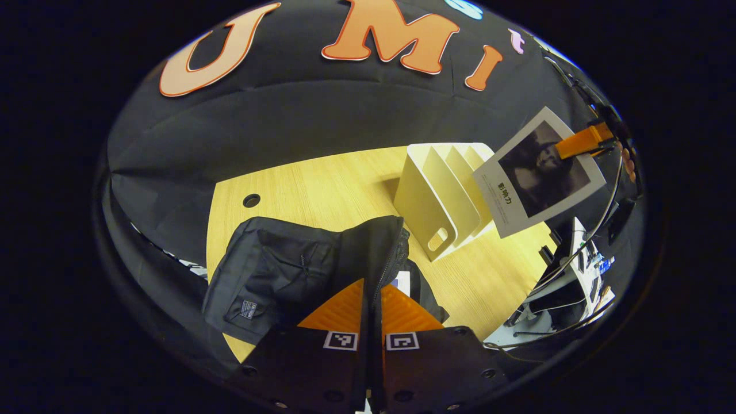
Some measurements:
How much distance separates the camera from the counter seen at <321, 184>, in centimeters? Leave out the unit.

51.9

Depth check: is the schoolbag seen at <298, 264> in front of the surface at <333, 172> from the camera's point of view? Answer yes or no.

Yes

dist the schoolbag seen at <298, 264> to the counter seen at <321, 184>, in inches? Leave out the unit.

11.1

